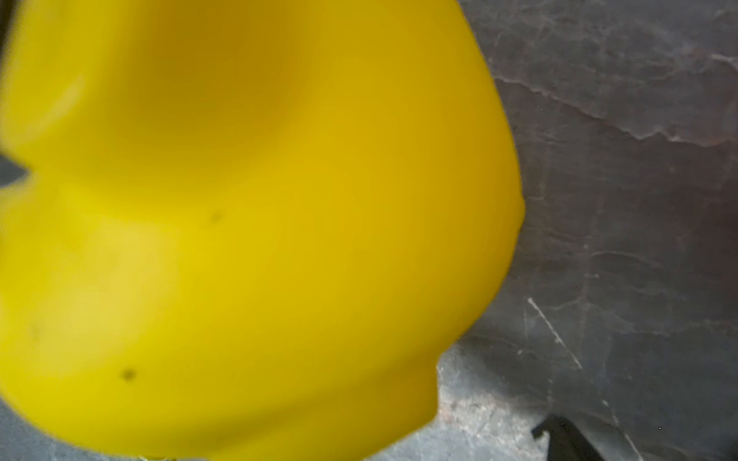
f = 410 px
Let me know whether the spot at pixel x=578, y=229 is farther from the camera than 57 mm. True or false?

true

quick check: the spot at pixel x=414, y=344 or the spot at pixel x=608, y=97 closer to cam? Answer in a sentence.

When the spot at pixel x=414, y=344 and the spot at pixel x=608, y=97 are compared by distance to the camera, the closer is the spot at pixel x=414, y=344.

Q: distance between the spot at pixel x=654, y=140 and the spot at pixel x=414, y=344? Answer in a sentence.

Measured in 3D, the distance from the spot at pixel x=654, y=140 to the spot at pixel x=414, y=344 is 91 mm.

